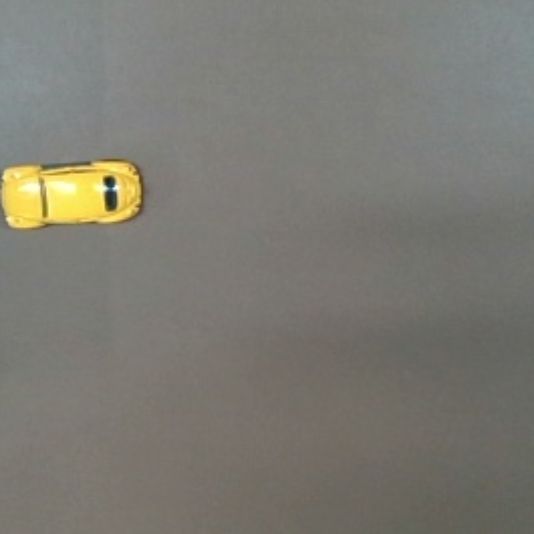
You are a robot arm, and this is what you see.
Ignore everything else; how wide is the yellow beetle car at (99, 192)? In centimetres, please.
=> The yellow beetle car at (99, 192): about 4.3 cm.
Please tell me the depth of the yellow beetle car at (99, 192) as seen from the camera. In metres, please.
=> Close to 0.574 m.
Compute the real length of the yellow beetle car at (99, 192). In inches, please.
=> About 4.1 in.
